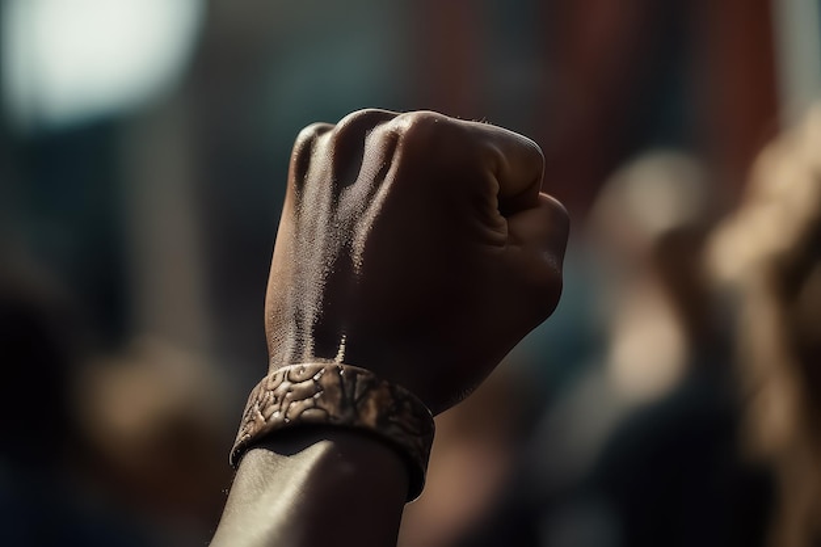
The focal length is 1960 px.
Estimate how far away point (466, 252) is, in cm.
72.8
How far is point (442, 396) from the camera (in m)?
0.733
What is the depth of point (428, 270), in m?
0.723
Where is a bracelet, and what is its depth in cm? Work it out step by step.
Position in the image: (340, 411)
Opposite edges: (251, 395), (432, 429)
Span in the image = √((432 − 251)² + (429 − 395)²) = 184 px
True span ≈ 6.6 cm
Depth = focal length × true span / span in the image = 1960 × 6.6 / 184 = 70.3 cm
